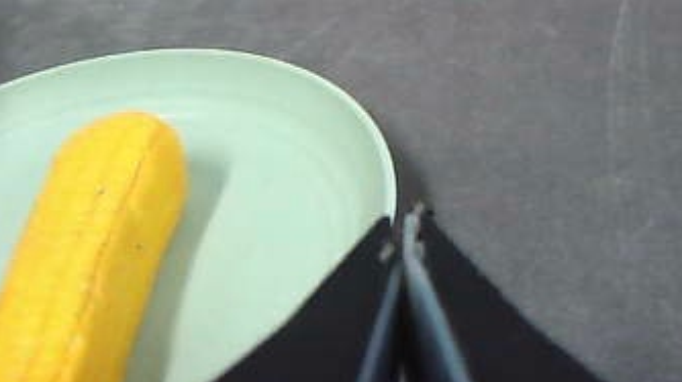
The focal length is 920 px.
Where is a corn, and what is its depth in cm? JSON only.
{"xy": [58, 333], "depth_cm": 23.5}
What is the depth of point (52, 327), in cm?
23.7
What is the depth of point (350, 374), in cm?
8.6
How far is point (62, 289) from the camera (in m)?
0.247
